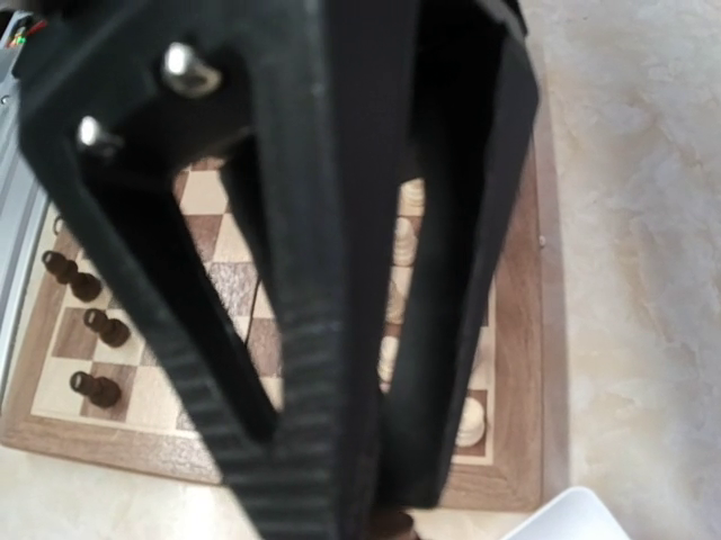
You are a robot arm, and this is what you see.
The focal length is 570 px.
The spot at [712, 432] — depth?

Approximately 25.0 centimeters.

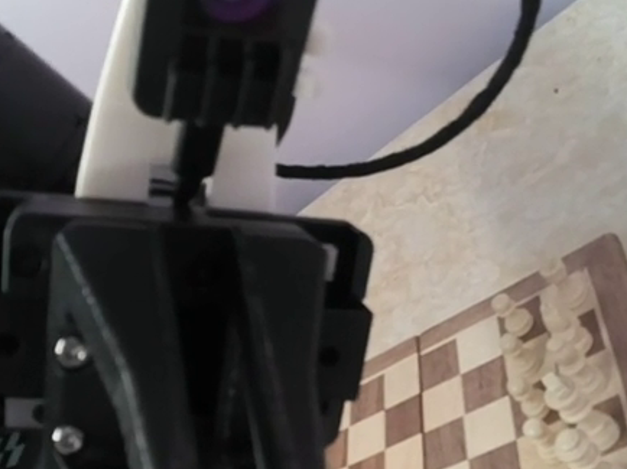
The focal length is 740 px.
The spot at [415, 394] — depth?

Approximately 45.5 centimeters.

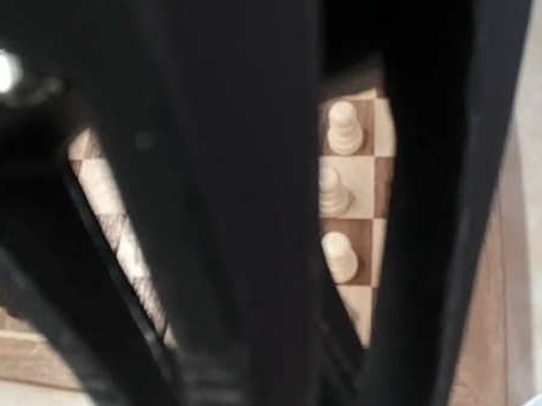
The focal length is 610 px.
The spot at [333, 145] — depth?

Approximately 27.9 centimeters.

